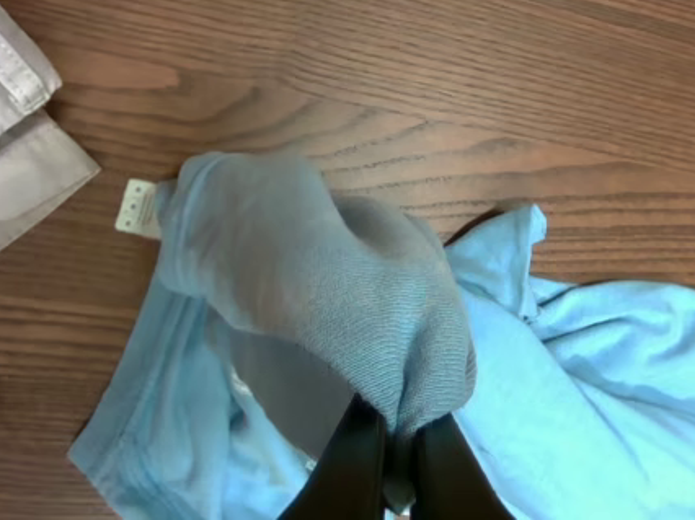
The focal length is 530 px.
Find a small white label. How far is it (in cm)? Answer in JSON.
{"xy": [136, 217], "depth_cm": 26.2}
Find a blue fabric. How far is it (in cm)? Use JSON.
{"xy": [663, 406], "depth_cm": 33.1}
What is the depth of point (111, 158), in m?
0.260
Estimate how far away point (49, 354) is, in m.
0.256
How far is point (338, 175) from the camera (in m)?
0.287
